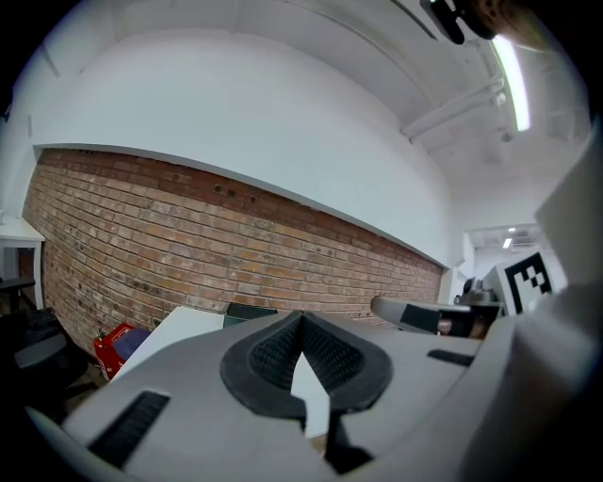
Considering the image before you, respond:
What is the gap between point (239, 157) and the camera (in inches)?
22.67

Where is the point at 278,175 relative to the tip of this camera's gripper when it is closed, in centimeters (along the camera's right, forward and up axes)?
(-11.8, 53.6, 36.9)

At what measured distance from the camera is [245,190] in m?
0.717

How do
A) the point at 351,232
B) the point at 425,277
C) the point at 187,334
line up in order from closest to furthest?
1. the point at 187,334
2. the point at 351,232
3. the point at 425,277

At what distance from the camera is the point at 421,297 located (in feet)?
4.774

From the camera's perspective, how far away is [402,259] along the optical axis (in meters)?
1.251

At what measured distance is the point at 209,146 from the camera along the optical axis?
0.520 m

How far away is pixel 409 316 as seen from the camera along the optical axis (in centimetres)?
10.3

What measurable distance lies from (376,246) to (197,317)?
1264 mm

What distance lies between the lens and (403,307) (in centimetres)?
10.9

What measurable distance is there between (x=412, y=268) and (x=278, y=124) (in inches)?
70.47

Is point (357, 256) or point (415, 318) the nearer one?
point (415, 318)

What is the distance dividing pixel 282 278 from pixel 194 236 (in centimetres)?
50.3

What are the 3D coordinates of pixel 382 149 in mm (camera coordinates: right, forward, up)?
(707, 1025, 806)

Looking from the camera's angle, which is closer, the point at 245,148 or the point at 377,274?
the point at 245,148

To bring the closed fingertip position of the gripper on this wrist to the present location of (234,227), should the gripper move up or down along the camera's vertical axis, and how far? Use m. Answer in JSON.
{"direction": "up", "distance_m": 0.123}

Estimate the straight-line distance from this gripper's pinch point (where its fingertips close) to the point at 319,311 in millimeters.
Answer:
845

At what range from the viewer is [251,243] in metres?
0.716

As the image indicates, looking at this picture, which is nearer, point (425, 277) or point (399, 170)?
point (399, 170)

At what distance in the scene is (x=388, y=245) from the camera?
1.156 meters

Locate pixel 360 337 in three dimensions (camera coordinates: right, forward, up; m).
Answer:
(0.031, 0.064, -0.051)

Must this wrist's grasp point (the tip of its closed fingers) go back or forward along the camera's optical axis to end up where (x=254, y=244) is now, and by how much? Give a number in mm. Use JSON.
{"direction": "forward", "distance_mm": 613}

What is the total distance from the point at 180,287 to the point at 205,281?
13.9 cm

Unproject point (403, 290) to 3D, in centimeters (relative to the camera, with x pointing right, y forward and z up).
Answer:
(106.5, 125.5, -51.6)

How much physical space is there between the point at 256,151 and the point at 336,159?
0.479 m

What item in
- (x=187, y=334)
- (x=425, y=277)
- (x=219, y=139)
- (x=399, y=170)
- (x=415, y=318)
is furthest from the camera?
(x=425, y=277)

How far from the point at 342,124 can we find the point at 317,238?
0.863 meters
